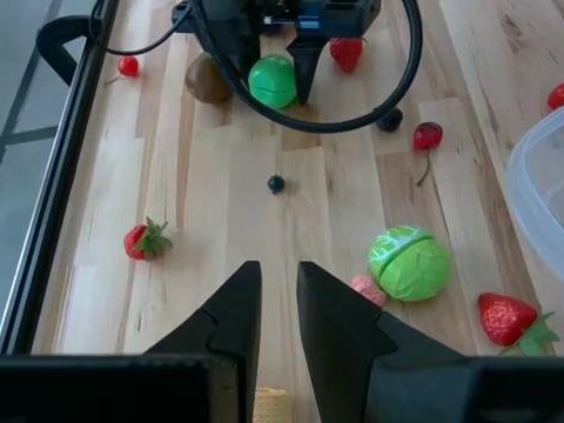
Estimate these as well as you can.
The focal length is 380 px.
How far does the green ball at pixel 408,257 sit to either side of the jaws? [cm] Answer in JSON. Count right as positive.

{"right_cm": 9.2}

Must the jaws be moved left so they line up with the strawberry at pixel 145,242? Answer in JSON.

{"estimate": true}

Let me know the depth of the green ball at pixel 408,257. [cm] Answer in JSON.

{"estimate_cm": 24.8}

